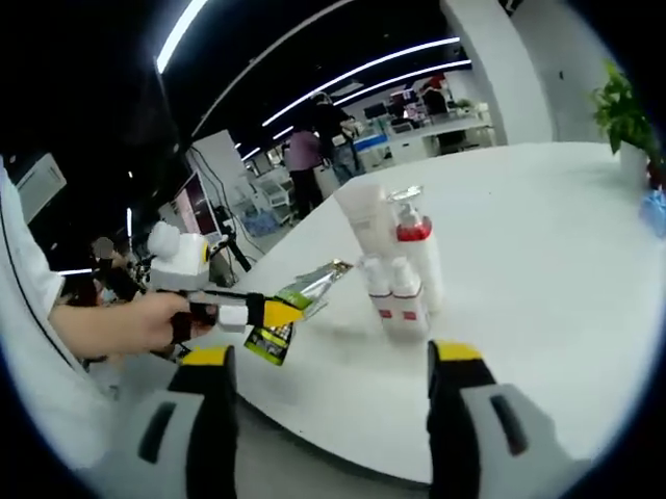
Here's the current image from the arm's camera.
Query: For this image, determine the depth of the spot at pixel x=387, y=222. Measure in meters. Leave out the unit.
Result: 0.236
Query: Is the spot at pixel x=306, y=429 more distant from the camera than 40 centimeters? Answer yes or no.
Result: no
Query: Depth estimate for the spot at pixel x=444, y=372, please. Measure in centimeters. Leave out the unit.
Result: 7.4
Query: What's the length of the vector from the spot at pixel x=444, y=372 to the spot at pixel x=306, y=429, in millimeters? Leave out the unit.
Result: 208
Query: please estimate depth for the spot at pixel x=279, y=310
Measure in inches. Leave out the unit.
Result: 9.2
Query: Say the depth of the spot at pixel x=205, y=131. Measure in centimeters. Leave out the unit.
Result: 371.4
